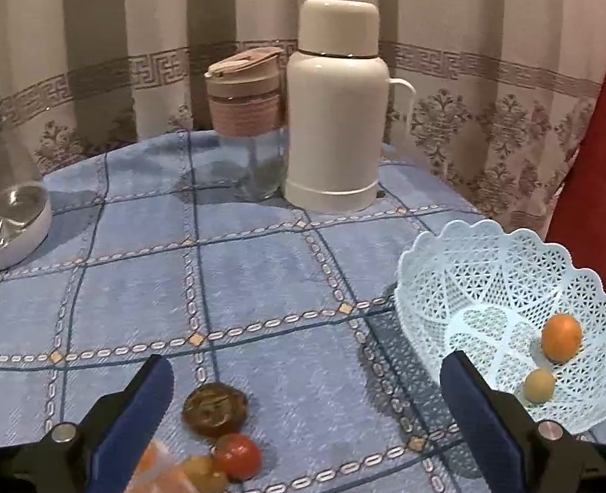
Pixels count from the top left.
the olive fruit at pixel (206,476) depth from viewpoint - 0.170 m
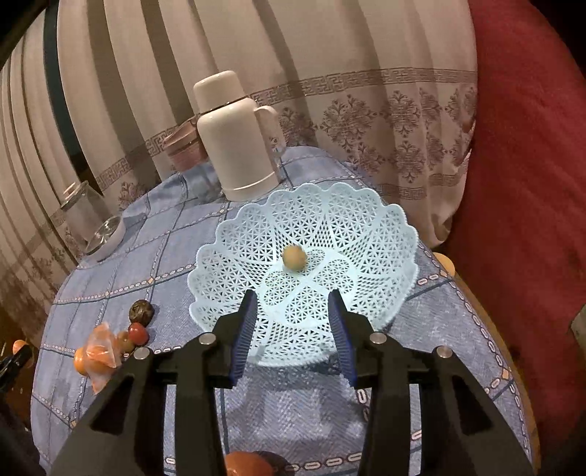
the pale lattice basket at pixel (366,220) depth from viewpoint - 0.239 m
